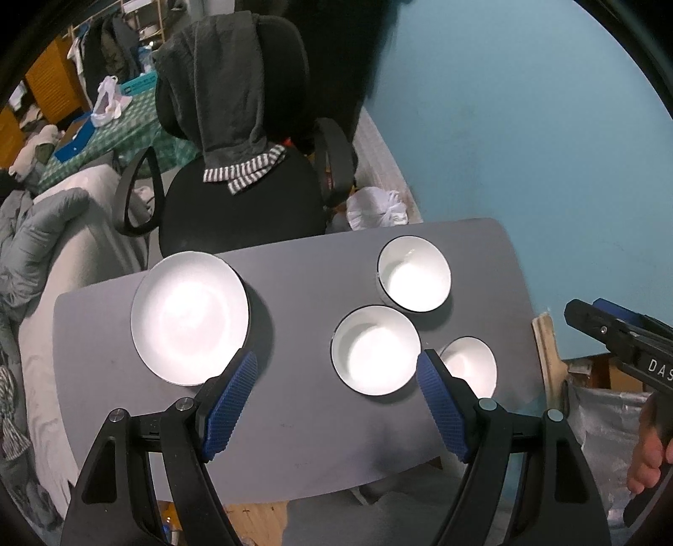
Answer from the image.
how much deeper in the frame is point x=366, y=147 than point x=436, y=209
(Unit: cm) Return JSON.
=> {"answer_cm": 30.2}
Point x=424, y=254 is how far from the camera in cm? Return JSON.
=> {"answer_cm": 35.2}
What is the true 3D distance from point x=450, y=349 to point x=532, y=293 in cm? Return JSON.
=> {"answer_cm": 25.5}
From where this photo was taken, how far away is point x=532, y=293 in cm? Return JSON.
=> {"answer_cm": 39.9}
